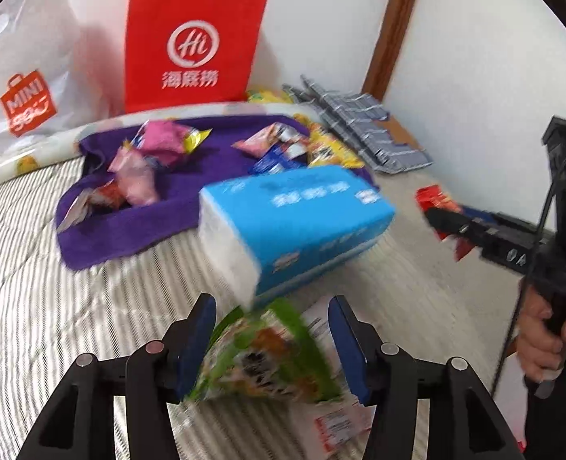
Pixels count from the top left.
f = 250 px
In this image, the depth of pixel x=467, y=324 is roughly 202 millimetres.
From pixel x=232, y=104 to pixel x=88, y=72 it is 260 millimetres.
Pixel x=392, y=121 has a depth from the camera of 576 millimetres.
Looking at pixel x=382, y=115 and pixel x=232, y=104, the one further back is pixel x=382, y=115.
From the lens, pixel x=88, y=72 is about 234 millimetres away.
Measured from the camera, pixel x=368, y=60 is 618 millimetres away.
